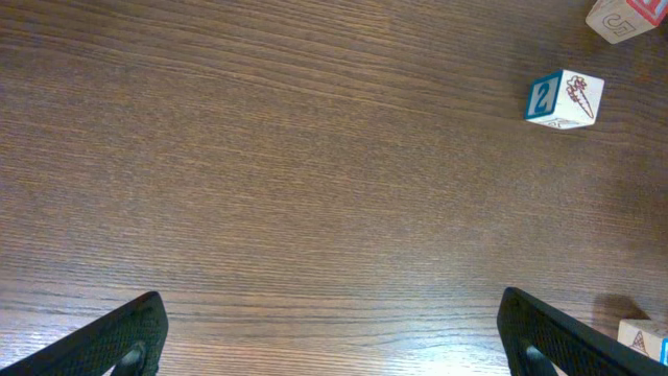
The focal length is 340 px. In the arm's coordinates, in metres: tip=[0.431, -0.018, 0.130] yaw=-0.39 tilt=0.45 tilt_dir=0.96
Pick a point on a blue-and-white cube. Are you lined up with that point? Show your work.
Blue-and-white cube: at (565, 94)
Spot straight below the gripper: (312, 234)
Gap right in the image: about 0.163 m
Gap up in the image: about 0.094 m
Image right, in the arm's axes = (cos(yaw), sin(yaw)) = (cos(-0.39), sin(-0.39)) = (0.925, -0.380)
Image up, in the arm's axes = (-sin(yaw), cos(yaw)) = (0.380, 0.925)
Move = gap right * image right + gap up * image up = 0.163 * (0.925, -0.380) + 0.094 * (0.380, 0.925) = (0.186, 0.025) m
New position = tip + move = (0.431, -0.018) + (0.186, 0.025) = (0.617, 0.007) m
Distance to move = sqrt(0.186^2 + 0.025^2) = 0.188 m
Lined up (within 0.02 m)? 0.188 >= 0.02, so no
